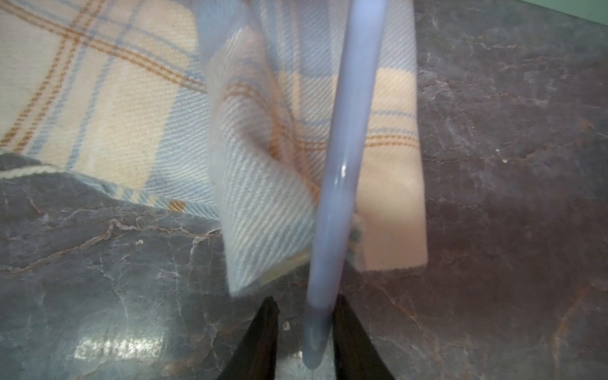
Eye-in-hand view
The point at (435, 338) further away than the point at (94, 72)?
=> yep
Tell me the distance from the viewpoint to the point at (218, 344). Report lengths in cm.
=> approximately 13.0cm
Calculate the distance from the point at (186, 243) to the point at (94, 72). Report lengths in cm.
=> approximately 10.4cm
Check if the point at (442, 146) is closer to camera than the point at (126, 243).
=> nope
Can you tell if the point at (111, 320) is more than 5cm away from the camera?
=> yep
